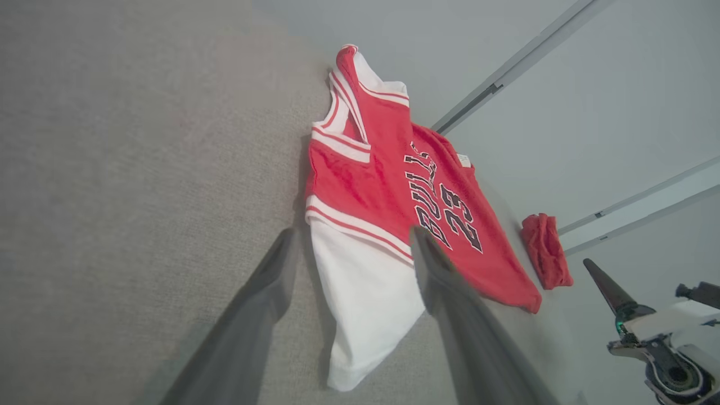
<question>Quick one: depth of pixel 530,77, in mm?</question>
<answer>Around 763 millimetres.</answer>
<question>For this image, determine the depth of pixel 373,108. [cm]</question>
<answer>The camera is 36.9 centimetres from pixel 373,108.</answer>
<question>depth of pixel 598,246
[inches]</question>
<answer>It's 47.6 inches away.</answer>
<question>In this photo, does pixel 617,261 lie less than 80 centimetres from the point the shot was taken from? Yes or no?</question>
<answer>no</answer>
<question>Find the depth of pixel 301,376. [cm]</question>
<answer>The depth is 16.2 centimetres.</answer>
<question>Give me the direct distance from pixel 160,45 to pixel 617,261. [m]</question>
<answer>1.581 metres</answer>
